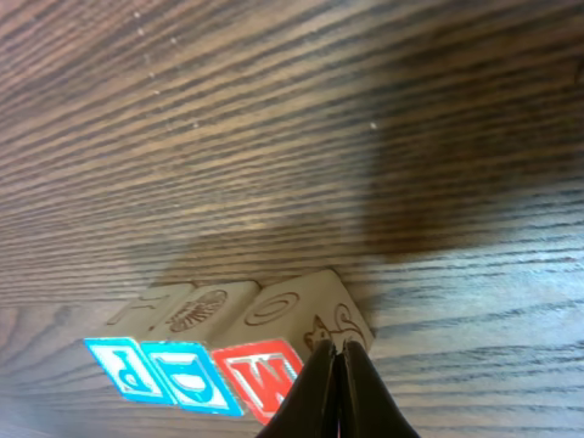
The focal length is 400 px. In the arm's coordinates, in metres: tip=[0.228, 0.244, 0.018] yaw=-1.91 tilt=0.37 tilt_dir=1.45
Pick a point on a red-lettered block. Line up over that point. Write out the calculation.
Red-lettered block: pixel (260, 365)
Spot straight below the gripper: (370, 291)
Gap right in the image ~ -0.021 m
Gap up in the image ~ -0.007 m
Image right, in the arm's axes = (cos(yaw), sin(yaw)) = (cos(-1.91), sin(-1.91)) = (-0.333, -0.943)
Image up, in the arm's axes = (-sin(yaw), cos(yaw)) = (0.943, -0.333)
Move = gap right * image right + gap up * image up = -0.021 * (-0.333, -0.943) + (-0.007) * (0.943, -0.333) = (0.000, 0.022) m
New position = tip + move = (0.228, 0.244) + (0.000, 0.022) = (0.228, 0.266) m
Length of the move = sqrt(0.000**2 + 0.022**2) = 0.022 m
Lined up to begin with (within 0.02 m)? 0.022 >= 0.02, so no
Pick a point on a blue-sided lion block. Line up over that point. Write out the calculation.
Blue-sided lion block: pixel (179, 359)
Spot straight below the gripper: (370, 291)
Gap right in the image ~ -0.049 m
Gap up in the image ~ -0.017 m
Image right, in the arm's axes = (cos(yaw), sin(yaw)) = (cos(-1.91), sin(-1.91)) = (-0.333, -0.943)
Image up, in the arm's axes = (-sin(yaw), cos(yaw)) = (0.943, -0.333)
Move = gap right * image right + gap up * image up = -0.049 * (-0.333, -0.943) + (-0.017) * (0.943, -0.333) = (0.000, 0.052) m
New position = tip + move = (0.228, 0.244) + (0.000, 0.052) = (0.228, 0.296) m
Length of the move = sqrt(0.000**2 + 0.052**2) = 0.052 m
Lined up to begin with (within 0.02 m)? 0.052 >= 0.02, so no
